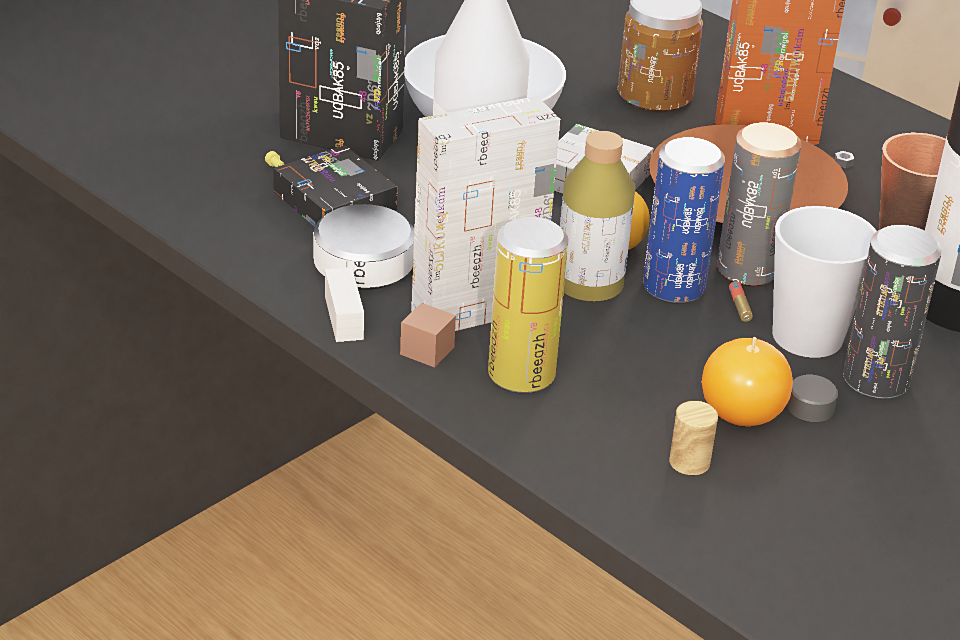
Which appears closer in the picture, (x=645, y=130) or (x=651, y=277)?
(x=651, y=277)

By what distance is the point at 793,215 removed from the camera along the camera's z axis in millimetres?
1481

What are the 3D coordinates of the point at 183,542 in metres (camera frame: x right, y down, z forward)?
(-0.402, 0.301, 2.501)

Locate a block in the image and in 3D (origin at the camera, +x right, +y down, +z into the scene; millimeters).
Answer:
[344,304], at (-108, -12, 1470)

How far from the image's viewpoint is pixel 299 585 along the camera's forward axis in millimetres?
2447

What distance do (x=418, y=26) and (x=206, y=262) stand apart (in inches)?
18.95

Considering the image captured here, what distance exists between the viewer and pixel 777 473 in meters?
1.372

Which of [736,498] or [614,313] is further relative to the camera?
[614,313]

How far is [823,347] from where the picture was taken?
4.872 ft

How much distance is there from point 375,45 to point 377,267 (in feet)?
0.757

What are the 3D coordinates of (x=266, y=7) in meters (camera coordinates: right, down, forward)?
(-0.225, -0.329, 1.943)

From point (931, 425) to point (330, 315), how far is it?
483mm

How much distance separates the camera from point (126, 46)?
6.091ft

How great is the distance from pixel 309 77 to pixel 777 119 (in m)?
0.445

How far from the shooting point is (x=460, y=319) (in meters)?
1.489

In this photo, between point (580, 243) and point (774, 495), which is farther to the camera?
point (580, 243)

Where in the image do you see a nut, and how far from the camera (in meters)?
(844, 159), 1.734 meters

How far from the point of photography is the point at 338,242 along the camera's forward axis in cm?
152.7

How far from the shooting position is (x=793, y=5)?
5.522 feet
